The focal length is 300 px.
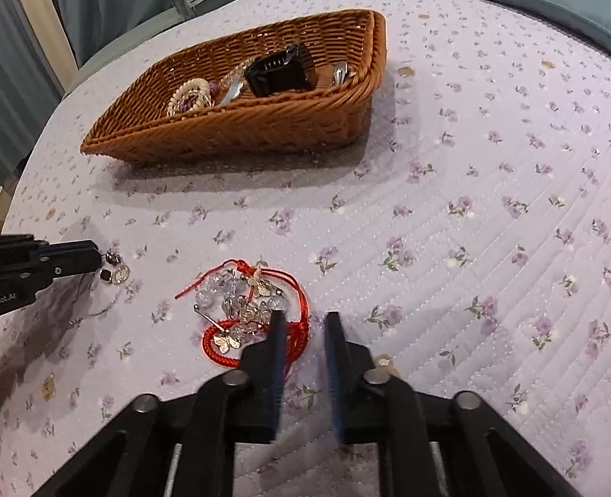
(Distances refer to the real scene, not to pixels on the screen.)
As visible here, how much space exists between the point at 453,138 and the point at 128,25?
2425 mm

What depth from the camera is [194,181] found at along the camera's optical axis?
230mm

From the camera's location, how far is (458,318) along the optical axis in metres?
0.12

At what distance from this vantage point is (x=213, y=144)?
8.30 inches

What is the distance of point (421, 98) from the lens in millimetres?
218

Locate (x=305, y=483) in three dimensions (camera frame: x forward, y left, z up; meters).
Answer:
(0.096, 0.000, -0.097)

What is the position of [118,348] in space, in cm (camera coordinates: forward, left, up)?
(15.3, 11.7, -6.3)

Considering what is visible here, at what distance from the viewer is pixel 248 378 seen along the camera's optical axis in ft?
0.25

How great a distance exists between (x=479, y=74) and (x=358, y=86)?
0.23 metres

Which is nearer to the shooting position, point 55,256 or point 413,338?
point 413,338

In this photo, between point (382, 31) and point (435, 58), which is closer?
point (382, 31)

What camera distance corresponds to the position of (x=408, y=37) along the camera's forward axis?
0.33m

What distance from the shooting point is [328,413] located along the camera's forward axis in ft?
0.37

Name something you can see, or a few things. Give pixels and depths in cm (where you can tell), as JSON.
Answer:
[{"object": "lilac floral quilt", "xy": [526, 212], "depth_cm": 14.0}, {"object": "red cord bracelet", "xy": [296, 337]}, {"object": "black box", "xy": [280, 71], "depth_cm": 21.2}, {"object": "beaded ring bracelet", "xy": [192, 96]}]

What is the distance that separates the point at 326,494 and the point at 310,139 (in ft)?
0.66

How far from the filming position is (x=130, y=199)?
0.783 feet

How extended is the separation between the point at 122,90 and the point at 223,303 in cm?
56.4

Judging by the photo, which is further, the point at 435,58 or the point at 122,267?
the point at 435,58
